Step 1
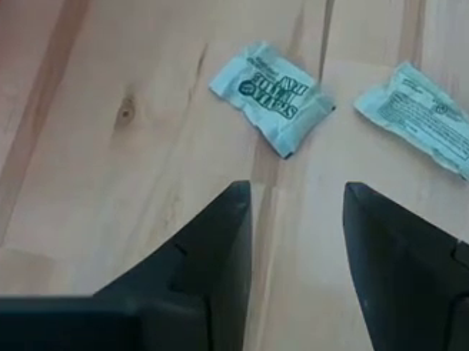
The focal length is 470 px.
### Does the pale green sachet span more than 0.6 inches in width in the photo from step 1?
Yes

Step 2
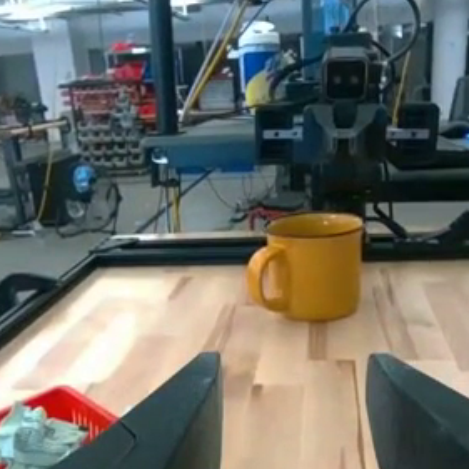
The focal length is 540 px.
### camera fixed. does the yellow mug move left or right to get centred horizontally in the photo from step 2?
Left

